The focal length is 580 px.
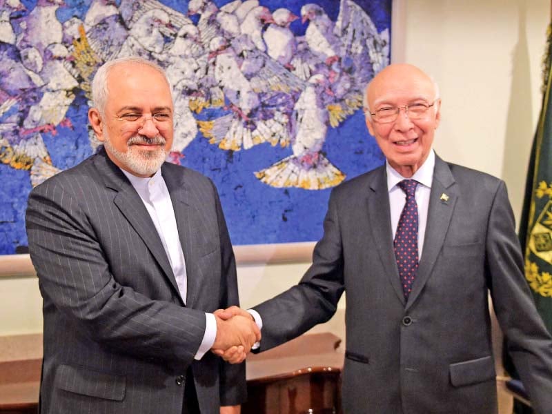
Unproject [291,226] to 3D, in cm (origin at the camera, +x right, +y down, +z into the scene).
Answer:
(7, 9, 271)

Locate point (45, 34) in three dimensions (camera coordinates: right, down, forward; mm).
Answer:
(-906, -678, 2270)

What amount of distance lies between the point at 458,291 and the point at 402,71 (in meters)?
0.74

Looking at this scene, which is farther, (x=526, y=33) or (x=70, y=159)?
(x=526, y=33)

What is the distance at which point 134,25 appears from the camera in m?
2.37

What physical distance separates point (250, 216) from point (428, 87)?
3.47 feet

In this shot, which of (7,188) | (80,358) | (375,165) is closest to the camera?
(80,358)

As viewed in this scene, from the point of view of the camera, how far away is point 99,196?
1695 millimetres

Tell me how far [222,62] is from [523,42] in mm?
1565

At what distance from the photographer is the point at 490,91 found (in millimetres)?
2914

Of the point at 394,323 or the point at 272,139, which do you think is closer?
the point at 394,323

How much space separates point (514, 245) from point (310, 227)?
1.12 meters

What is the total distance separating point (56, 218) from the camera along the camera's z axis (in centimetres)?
164

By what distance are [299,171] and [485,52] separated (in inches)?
44.4

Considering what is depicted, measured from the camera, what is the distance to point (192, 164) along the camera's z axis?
254 cm

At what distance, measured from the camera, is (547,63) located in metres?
2.75

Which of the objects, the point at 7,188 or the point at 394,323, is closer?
the point at 394,323

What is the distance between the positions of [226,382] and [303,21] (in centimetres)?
162

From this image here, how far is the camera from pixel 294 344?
8.54ft

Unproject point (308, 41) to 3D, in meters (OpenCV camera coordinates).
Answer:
(0.15, -0.76, 2.64)

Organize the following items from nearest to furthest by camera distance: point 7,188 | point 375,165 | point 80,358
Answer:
point 80,358 < point 7,188 < point 375,165

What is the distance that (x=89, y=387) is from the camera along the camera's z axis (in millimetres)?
1626

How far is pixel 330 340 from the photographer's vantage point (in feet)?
8.66
